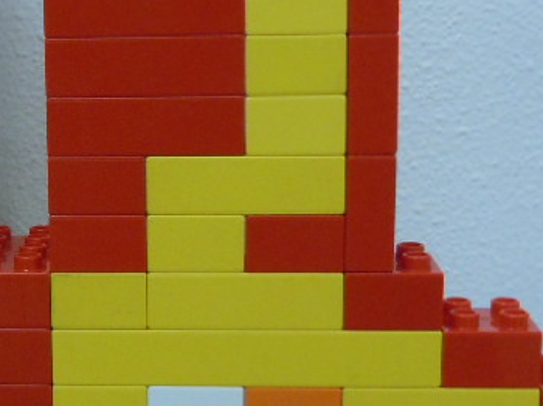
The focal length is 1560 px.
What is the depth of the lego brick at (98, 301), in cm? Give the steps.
Edge pixels: (51, 301), (147, 301)
Actual span ≈ 3.3 cm
Apparent span = 147 - 51 = 96 px
Depth = focal length · actual span / apparent span = 1560 · 3.3 / 96 = 53.6 cm
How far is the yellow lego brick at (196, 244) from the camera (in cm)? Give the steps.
Edge pixels: (147, 244), (245, 244)
Actual span ≈ 3.3 cm
Apparent span = 245 - 147 = 98 px
Depth = focal length · actual span / apparent span = 1560 · 3.3 / 98 = 52.5 cm
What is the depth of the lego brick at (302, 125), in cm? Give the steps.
Edge pixels: (245, 125), (346, 125)
Actual span ≈ 3.3 cm
Apparent span = 346 - 245 = 101 px
Depth = focal length · actual span / apparent span = 1560 · 3.3 / 101 = 51.0 cm
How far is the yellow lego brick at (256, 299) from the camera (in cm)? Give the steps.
Edge pixels: (147, 301), (343, 301)
Actual span ≈ 6.7 cm
Apparent span = 343 - 147 = 196 px
Depth = focal length · actual span / apparent span = 1560 · 6.7 / 196 = 53.3 cm
